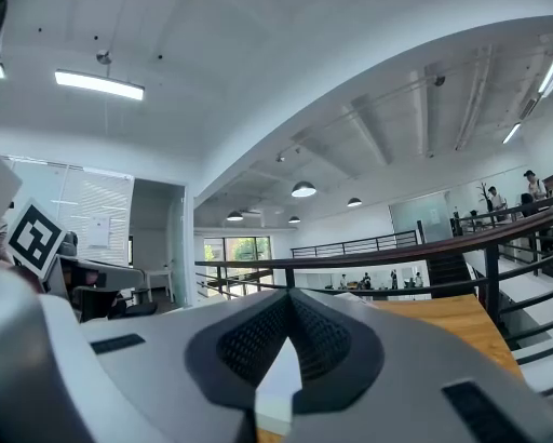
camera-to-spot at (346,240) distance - 22 feet
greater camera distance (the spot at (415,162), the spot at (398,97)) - the spot at (415,162)
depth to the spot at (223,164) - 7 feet
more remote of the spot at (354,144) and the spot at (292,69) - the spot at (354,144)
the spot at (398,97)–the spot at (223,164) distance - 13 feet
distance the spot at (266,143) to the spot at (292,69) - 3 feet
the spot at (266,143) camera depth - 5 feet
